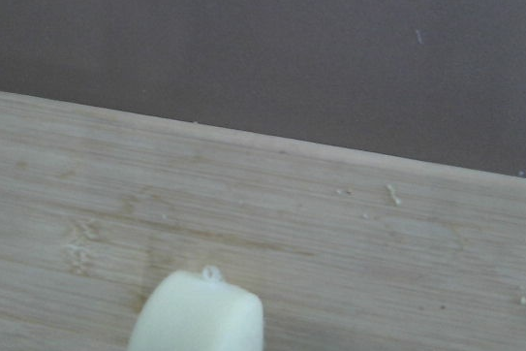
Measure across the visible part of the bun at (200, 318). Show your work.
Physical span ≈ 4.1 cm
Endpoints: (138, 318), (263, 318)
Span in pixels = 263 - 138 = 125 px
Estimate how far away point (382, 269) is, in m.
0.157
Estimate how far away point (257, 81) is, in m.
0.177
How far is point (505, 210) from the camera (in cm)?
15.2
